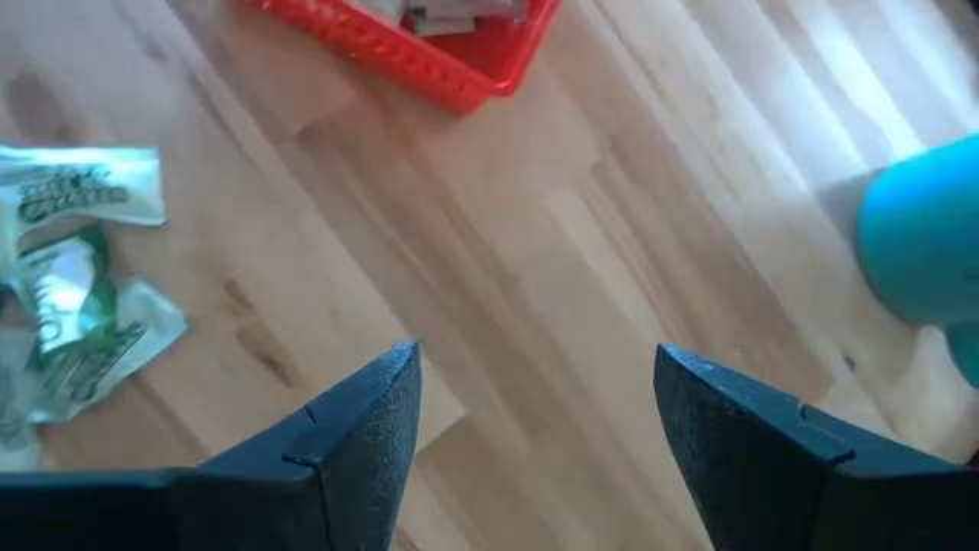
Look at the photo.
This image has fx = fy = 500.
Sideways move to line up with the red basket near column 461, row 68, please. Answer in cm. Answer in a sentence.
Answer:
The lateral offset of the red basket near column 461, row 68 from the gripper fingertips is 2.3 cm left.
depth of the crinkled packet near column 97, row 182
Answer in cm. Answer in a sentence.
Answer:
Measured from the camera, the crinkled packet near column 97, row 182 is 18.9 cm away.
What is the forward (approach-axis) distance from the jaw tips to the red basket near column 461, row 68? Answer in cm. Answer in a sentence.
Answer:
The remaining forward travel before the fingers are even with the red basket near column 461, row 68 is 9.4 cm.
The crinkled packet near column 97, row 182 relative to the end effector axis, up/down, as seen from the wrist camera? Answer in cm. Answer in a sentence.
Answer:
In the gripper's frame, the crinkled packet near column 97, row 182 sits relative to its pointing line, up or down, at 2.4 cm up.
left or right of the gripper, the crinkled packet near column 97, row 182? Answer in a sentence.
Answer:
To line up with the crinkled packet near column 97, row 182, the gripper must shift left.
Along the gripper's own up/down axis, how far is the red basket near column 461, row 68 from the gripper's pointing line? Answer in cm. Answer in a sentence.
Answer:
On the wrist cam picture, the red basket near column 461, row 68 is away from where the fingers aim, vertically, by 6.4 cm up.
